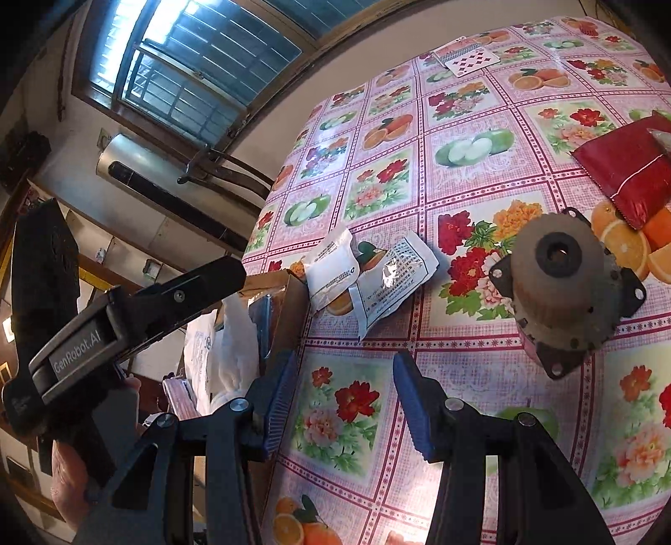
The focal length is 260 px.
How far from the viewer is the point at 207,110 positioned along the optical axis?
1412 mm

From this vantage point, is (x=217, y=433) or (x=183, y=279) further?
(x=183, y=279)

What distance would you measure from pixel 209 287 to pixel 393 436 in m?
0.15

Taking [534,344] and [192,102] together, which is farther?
[192,102]

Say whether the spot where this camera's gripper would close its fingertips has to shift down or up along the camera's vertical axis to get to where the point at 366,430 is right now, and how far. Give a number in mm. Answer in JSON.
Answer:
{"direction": "down", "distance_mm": 68}

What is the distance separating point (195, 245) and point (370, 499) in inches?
91.35

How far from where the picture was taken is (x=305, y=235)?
33.5 cm

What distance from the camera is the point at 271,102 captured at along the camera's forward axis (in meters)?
1.15

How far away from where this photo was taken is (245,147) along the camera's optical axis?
4.862 feet

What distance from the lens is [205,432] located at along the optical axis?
66 millimetres

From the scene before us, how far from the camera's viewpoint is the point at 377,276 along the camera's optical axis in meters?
0.21

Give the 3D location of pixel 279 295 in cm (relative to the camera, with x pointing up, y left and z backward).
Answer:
(-0.7, 7.1, -28.4)

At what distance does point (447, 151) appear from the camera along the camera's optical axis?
22.5cm

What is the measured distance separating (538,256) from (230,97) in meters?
1.85

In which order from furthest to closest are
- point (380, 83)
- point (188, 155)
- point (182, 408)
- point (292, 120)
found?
point (188, 155) → point (292, 120) → point (380, 83) → point (182, 408)

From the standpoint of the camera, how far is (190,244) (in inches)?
76.56

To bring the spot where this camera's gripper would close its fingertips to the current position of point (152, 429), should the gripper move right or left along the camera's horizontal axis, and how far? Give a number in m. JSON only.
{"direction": "left", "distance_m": 0.064}

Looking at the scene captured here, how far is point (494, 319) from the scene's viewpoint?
0.14m

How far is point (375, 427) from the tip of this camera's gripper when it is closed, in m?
0.08

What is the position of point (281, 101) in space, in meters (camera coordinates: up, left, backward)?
(1.055, 0.343, -1.145)

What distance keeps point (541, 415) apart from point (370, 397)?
4.80 inches

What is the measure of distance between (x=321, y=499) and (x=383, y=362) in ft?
0.42

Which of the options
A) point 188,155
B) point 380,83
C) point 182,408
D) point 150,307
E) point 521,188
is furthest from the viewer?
point 188,155

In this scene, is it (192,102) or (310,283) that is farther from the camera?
(192,102)

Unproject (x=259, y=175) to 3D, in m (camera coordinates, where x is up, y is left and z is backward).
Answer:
(0.693, 0.507, -1.420)

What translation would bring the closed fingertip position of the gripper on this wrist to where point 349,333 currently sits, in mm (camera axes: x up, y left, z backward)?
(-2, -5, -92)

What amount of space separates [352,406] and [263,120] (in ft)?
5.36
